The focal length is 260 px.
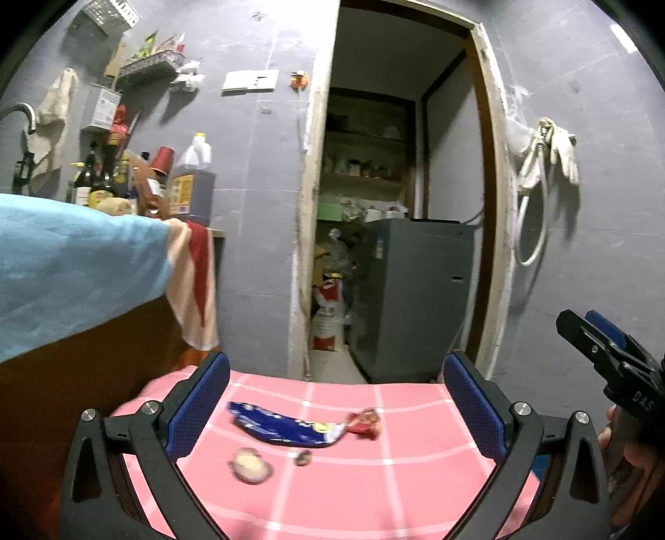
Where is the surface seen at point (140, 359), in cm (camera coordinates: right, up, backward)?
(-29.1, -11.9, -28.9)

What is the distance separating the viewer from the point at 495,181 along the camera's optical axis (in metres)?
0.788

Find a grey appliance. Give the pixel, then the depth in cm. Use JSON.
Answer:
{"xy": [420, 299], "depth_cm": 114.5}

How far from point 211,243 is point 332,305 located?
1174 millimetres

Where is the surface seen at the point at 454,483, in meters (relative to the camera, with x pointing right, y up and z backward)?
(0.123, -0.208, -0.177)

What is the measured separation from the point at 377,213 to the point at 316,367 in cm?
123.6

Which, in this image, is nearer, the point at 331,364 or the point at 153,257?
the point at 153,257

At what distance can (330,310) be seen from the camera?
165.3 cm

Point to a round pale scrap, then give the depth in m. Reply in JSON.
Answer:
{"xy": [250, 466], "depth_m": 0.193}

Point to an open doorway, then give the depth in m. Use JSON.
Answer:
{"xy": [395, 207], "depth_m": 1.994}

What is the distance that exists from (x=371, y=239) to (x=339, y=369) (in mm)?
758

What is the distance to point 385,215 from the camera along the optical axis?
1.959 meters

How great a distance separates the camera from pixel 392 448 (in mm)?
252

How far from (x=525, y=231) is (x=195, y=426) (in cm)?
104.2

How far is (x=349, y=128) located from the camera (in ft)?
6.145

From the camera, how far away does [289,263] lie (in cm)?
70.6

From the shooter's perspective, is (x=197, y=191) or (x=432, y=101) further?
(x=432, y=101)

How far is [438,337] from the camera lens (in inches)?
46.88

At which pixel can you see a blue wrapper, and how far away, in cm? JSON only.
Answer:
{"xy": [287, 428], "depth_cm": 26.6}

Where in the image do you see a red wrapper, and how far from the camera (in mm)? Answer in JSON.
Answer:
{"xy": [366, 421], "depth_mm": 265}

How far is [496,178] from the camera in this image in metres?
0.777

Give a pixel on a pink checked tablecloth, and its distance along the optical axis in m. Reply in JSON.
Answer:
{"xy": [395, 489], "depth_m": 0.184}

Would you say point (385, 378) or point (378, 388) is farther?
point (385, 378)
